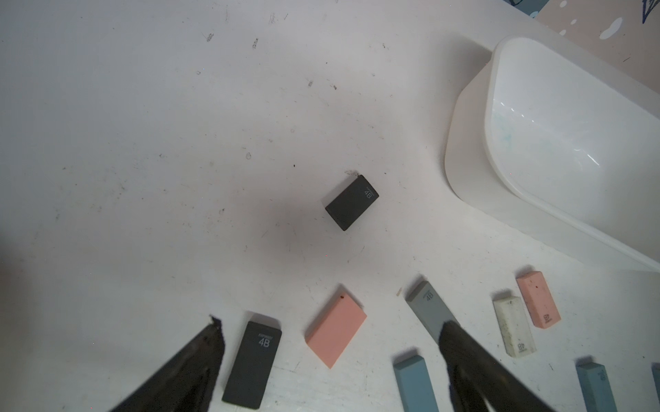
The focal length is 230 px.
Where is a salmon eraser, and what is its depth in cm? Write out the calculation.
Position in the image: (340, 323)
Endpoints: (321, 319), (351, 339)
Span in the image = sqrt((351 - 321)^2 + (339 - 319)^2) = 36 px
Actual span: about 2.7 cm
Depth = focal length * actual span / span in the image = 230 * 2.7 / 36 = 17.2 cm
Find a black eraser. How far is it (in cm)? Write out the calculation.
Position in the image: (349, 205)
Endpoints: (334, 219), (371, 185)
Span in the image = sqrt((371 - 334)^2 + (219 - 185)^2) = 50 px
Actual span: about 4.5 cm
Depth = focal length * actual span / span in the image = 230 * 4.5 / 50 = 20.7 cm
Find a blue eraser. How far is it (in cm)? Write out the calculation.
Position in the image: (416, 389)
Endpoints: (399, 390), (430, 382)
Span in the image = sqrt((430 - 399)^2 + (390 - 382)^2) = 32 px
Actual span: about 2.6 cm
Depth = focal length * actual span / span in the image = 230 * 2.6 / 32 = 18.7 cm
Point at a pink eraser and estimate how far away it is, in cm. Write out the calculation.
Position in the image: (544, 313)
Endpoints: (526, 305), (551, 295)
Span in the image = sqrt((551 - 526)^2 + (305 - 295)^2) = 27 px
Actual span: about 2.7 cm
Depth = focal length * actual span / span in the image = 230 * 2.7 / 27 = 23.0 cm
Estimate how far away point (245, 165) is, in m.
0.195
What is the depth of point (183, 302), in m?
0.163
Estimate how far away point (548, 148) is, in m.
0.285
